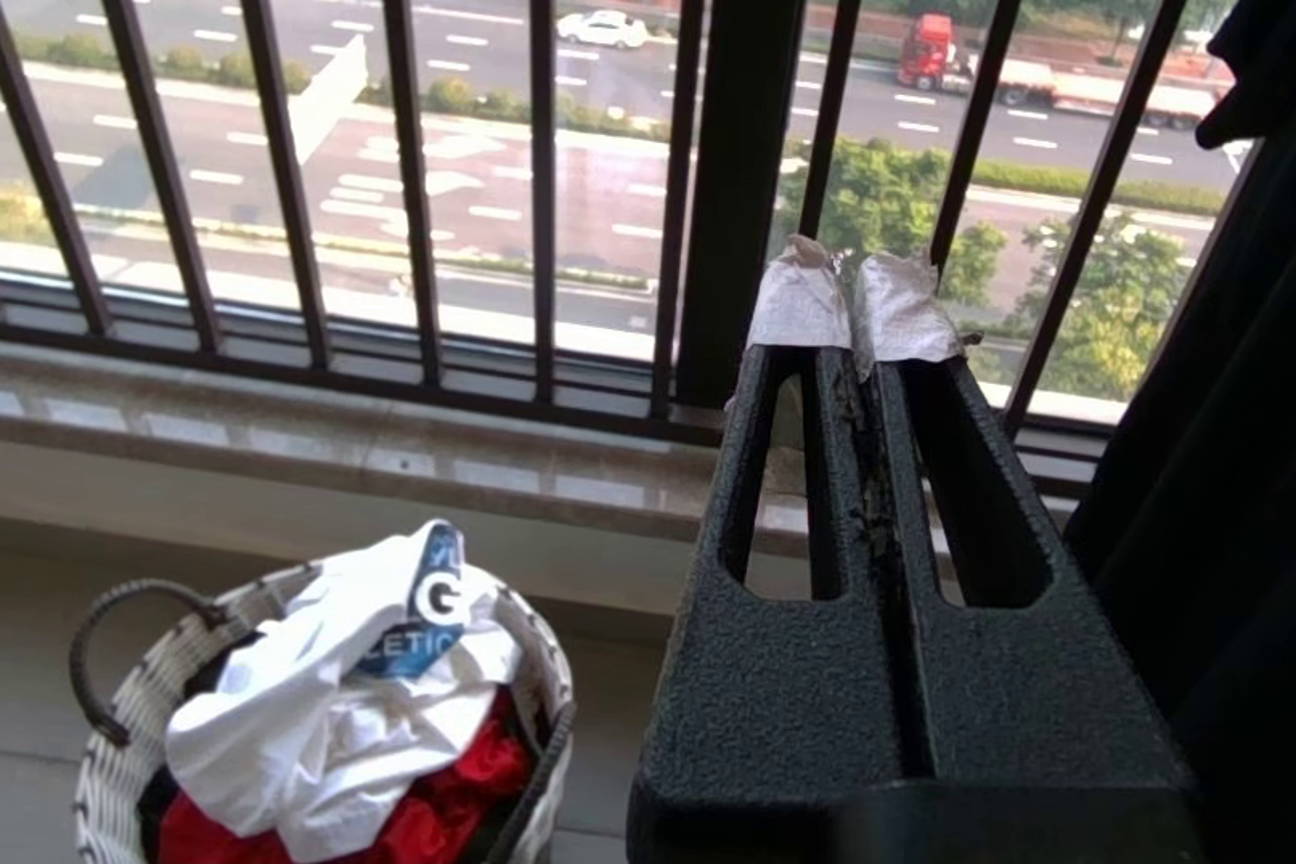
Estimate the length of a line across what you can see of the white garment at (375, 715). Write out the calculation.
Real span ≈ 17.3 cm
Edges: (279, 621), (432, 771)
Apparent span = √((432 - 279)² + (771 - 621)²) = 214 px
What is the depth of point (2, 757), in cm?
109.6
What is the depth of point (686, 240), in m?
1.105
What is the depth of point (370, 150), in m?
1.056
